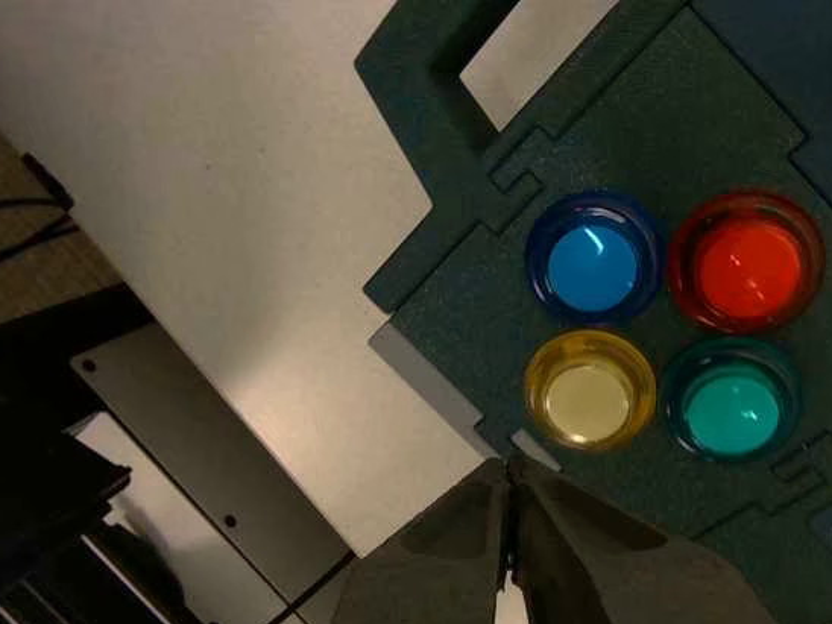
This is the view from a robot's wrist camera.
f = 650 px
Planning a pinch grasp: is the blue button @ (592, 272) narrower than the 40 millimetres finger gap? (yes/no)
yes
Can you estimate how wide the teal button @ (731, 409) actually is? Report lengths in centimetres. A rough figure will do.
approx. 2 centimetres
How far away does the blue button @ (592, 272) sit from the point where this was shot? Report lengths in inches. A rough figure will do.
approx. 6 inches
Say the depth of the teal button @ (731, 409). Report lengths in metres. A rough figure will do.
approx. 0.15 metres
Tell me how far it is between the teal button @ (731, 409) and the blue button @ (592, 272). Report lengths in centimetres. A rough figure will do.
approx. 5 centimetres
